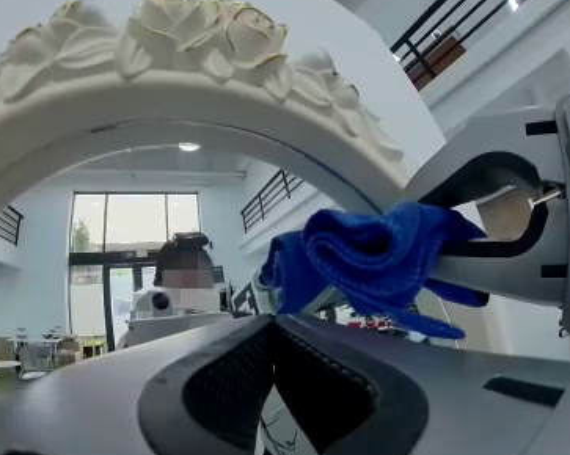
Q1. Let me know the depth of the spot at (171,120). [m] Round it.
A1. 0.13

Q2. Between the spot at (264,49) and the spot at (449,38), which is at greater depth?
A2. spot at (449,38)

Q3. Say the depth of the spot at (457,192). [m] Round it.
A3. 0.12

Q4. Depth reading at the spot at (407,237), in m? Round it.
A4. 0.10

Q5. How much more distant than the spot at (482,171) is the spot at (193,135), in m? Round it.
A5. 0.04

